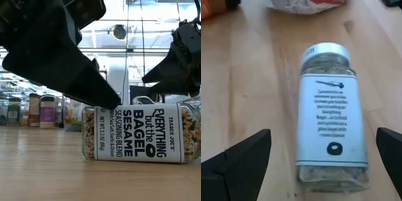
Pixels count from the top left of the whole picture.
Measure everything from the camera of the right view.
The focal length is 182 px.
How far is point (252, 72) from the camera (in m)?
0.186
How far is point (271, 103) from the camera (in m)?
0.168
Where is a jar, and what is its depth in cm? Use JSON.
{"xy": [332, 119], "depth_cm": 11.2}
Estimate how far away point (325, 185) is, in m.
0.105
